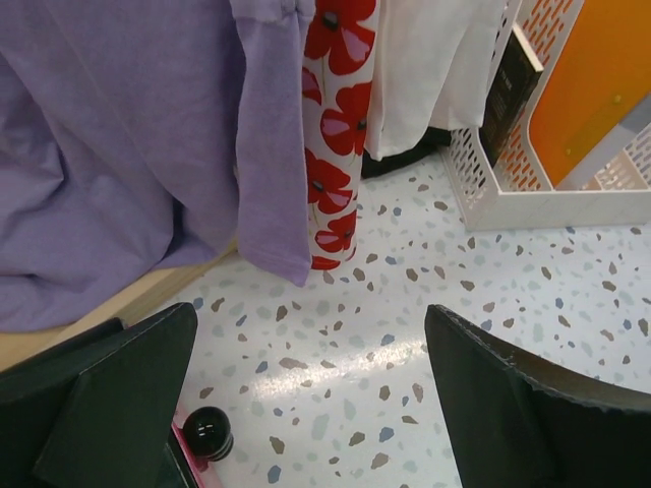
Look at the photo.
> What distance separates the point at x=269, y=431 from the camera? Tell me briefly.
It's roughly 0.399 meters from the lens.
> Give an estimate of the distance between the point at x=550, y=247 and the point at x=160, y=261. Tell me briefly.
Just about 0.530 meters.
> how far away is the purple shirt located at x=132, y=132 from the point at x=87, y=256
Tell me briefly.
0.201 meters
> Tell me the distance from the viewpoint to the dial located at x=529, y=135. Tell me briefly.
I can't tell, because I don't see any dial.
